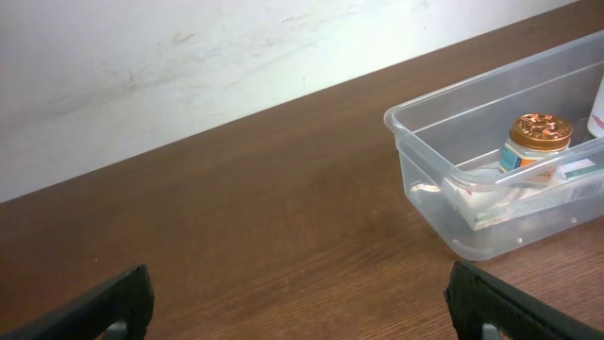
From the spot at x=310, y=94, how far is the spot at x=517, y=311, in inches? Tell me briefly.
Straight-line distance, the spot at x=310, y=94 to the spot at x=517, y=311: 23.2 in.
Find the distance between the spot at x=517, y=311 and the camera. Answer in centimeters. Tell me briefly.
The spot at x=517, y=311 sits 6.6 cm from the camera.
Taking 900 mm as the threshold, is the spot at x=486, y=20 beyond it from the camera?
No
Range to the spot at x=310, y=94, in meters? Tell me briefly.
In this image, the depth of the spot at x=310, y=94 is roughly 0.623 m.
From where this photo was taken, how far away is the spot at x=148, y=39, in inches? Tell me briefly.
From the lens, the spot at x=148, y=39 is about 20.2 in away.
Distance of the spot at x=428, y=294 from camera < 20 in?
Yes
